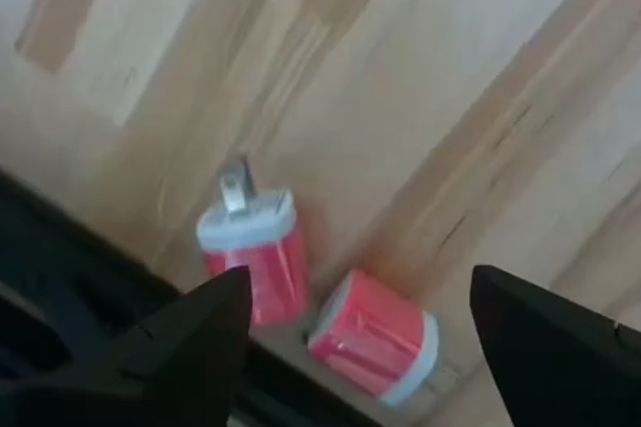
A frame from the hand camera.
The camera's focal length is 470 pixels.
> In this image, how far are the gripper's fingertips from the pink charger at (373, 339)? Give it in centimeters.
4.9
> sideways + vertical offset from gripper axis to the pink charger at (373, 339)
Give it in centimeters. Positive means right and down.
(0.6, 3.8)
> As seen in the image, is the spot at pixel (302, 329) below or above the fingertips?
below
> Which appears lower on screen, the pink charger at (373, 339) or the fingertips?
the pink charger at (373, 339)
